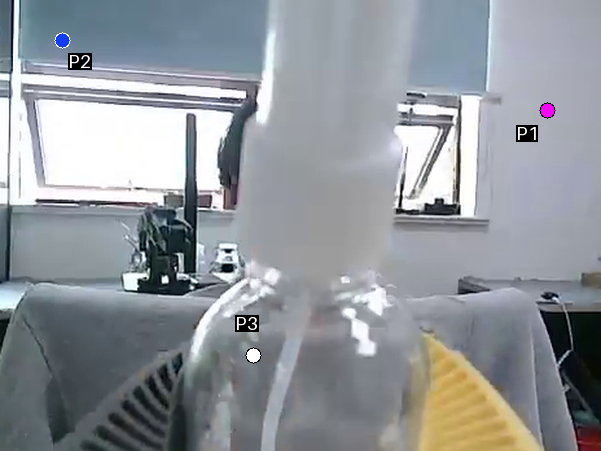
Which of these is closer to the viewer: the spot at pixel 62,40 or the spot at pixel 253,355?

spot at pixel 253,355

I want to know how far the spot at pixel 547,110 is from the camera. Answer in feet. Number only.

8.3

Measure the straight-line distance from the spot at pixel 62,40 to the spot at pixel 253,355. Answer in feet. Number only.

7.3

